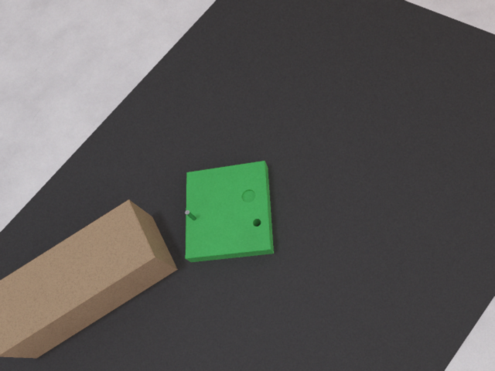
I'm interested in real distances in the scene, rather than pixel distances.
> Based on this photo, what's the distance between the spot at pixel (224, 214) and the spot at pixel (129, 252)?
About 0.094 m.
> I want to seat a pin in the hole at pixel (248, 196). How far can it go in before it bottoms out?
About 0.003 m.
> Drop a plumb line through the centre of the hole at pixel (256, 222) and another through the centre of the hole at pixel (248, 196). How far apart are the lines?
About 0.029 m.
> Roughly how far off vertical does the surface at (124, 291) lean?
About 0°.
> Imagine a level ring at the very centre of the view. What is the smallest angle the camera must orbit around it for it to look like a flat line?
About 63°.
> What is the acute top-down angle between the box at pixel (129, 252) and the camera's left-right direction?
About 29°.
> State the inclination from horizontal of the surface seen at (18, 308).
About 0°.
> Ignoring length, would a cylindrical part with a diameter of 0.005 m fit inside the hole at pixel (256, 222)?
Yes.
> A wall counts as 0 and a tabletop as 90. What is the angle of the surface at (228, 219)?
About 90°.
